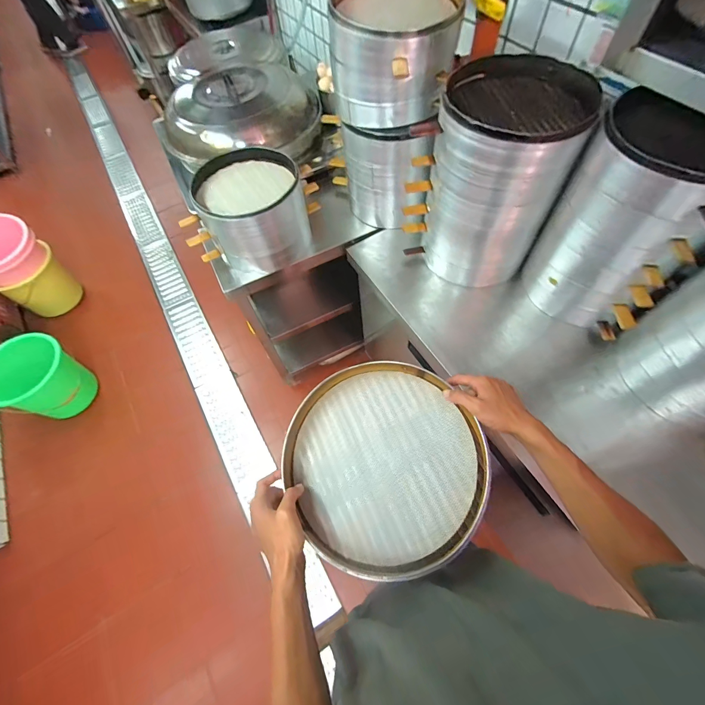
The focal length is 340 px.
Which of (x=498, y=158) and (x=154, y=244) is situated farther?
(x=154, y=244)

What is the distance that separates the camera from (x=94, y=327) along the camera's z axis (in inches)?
75.49

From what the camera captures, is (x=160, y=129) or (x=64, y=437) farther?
(x=64, y=437)

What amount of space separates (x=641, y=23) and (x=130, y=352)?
7.107 feet

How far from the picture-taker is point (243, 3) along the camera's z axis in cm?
172.6

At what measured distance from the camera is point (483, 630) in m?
0.271

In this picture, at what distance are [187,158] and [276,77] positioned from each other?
1.298 ft

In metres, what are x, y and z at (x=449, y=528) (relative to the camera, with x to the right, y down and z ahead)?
(0.128, 0.232, 0.446)

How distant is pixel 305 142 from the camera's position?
1.124 metres

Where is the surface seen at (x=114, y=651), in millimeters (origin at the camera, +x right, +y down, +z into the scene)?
(-890, 1118, 1264)

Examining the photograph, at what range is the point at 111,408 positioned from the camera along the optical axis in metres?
1.669

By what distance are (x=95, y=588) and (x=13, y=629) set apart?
0.819ft

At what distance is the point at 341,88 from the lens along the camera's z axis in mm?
801

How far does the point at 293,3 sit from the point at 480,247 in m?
1.711

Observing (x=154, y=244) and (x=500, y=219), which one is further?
(x=154, y=244)

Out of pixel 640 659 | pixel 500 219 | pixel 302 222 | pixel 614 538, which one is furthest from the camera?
pixel 302 222

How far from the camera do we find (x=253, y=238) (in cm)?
95.0

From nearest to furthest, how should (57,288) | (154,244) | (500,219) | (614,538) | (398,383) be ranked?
(614,538)
(398,383)
(500,219)
(57,288)
(154,244)

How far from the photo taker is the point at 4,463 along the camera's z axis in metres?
1.531

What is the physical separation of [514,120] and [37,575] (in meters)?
2.168

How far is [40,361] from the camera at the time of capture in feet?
4.771

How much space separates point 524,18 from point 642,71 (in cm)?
52.6

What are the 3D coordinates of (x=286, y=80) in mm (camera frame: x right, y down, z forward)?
(-219, -901, 1119)
